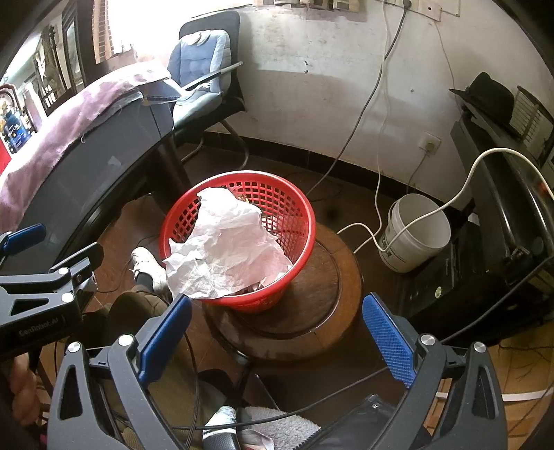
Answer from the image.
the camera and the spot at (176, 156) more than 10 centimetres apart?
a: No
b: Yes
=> b
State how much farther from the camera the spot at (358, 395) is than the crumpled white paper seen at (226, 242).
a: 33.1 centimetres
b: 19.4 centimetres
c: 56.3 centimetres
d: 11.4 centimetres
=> a
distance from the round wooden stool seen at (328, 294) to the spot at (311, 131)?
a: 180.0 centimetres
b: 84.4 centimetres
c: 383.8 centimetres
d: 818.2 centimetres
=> b
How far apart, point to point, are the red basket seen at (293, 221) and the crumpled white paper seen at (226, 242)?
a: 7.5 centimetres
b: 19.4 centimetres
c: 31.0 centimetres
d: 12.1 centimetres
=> d
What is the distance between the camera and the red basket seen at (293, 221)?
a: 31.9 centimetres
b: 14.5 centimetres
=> a
